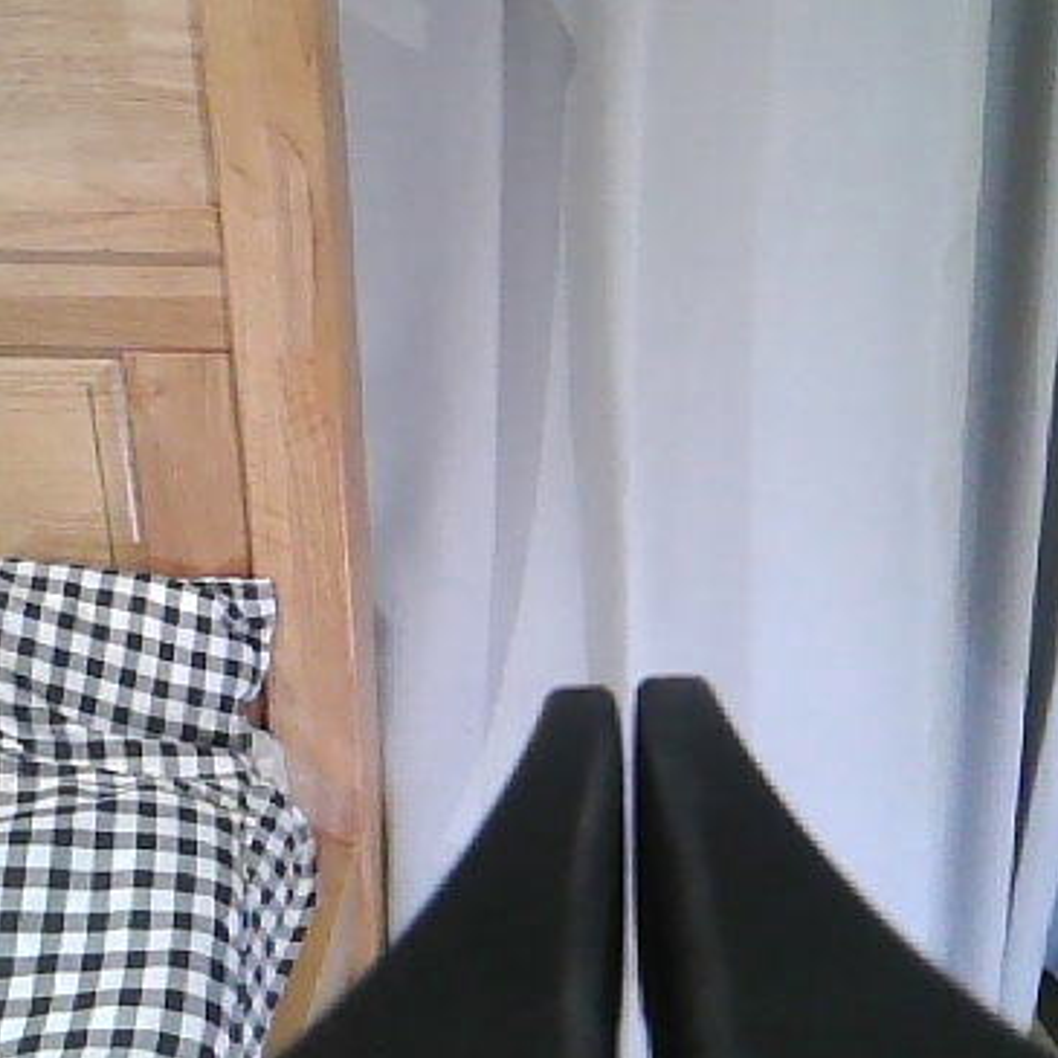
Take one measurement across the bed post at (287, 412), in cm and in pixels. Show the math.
Real size ≈ 7.1 cm
Endpoints: (238, 417), (360, 407)
Size in pixels = √((360 - 238)² + (417 - 407)²) = 122 px
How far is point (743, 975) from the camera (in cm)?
7.5
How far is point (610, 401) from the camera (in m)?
0.895
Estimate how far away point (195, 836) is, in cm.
73.5
